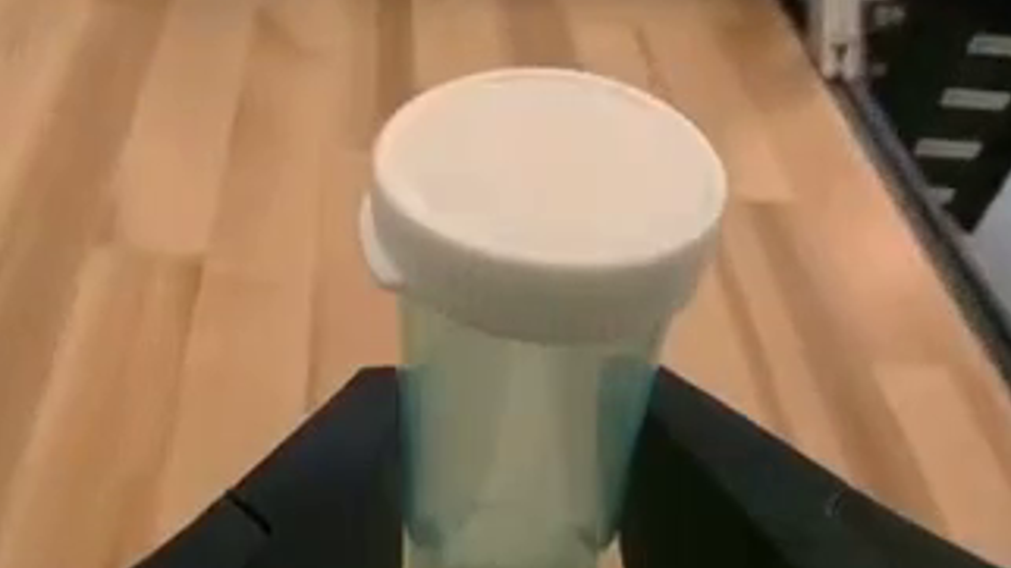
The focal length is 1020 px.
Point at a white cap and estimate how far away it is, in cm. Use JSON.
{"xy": [544, 196], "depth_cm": 7.1}
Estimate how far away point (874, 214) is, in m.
0.48
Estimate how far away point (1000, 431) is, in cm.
38.4
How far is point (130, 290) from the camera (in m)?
0.39
